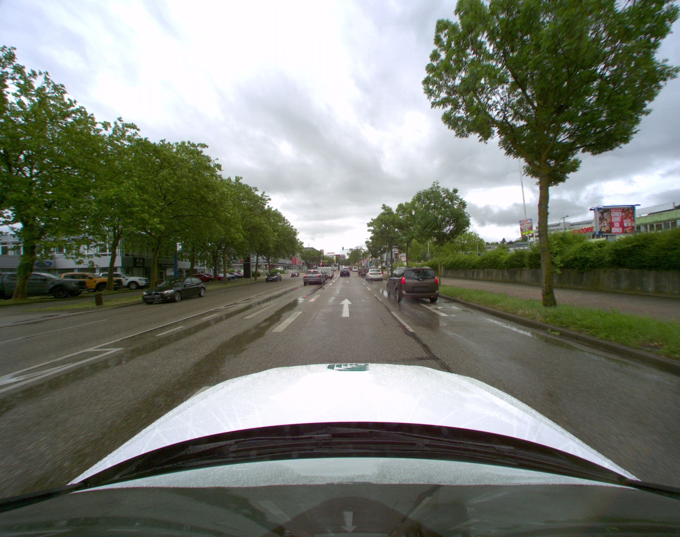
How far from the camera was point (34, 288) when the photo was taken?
17.3 metres

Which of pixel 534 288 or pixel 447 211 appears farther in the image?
pixel 447 211

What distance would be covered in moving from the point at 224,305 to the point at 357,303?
615 centimetres

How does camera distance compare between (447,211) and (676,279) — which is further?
(447,211)

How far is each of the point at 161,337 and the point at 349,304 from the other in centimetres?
655

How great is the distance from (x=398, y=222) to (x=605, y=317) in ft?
61.4

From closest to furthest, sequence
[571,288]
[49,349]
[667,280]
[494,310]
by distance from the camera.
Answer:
[49,349], [494,310], [667,280], [571,288]

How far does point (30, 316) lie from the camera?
11187 mm

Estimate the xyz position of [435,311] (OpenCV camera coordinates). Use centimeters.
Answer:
(313, 153, 876)

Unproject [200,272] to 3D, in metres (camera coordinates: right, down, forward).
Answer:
(-28.66, 1.00, 50.47)

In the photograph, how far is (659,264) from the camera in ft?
30.3

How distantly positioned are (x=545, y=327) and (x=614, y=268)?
8270 millimetres

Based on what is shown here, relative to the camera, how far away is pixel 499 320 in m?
7.37

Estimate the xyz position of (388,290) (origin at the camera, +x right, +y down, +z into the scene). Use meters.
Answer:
(2.46, 1.29, 14.25)

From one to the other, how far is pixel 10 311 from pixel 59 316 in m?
4.75

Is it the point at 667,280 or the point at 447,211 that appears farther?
the point at 447,211

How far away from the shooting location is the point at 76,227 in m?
14.2

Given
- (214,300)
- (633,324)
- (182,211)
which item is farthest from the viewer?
(182,211)

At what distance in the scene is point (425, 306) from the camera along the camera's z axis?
389 inches

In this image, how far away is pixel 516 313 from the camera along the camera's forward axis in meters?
7.50

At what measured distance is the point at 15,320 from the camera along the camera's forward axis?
10.3 metres

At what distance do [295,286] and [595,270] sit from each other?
20.1 metres

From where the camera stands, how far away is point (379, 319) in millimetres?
7569
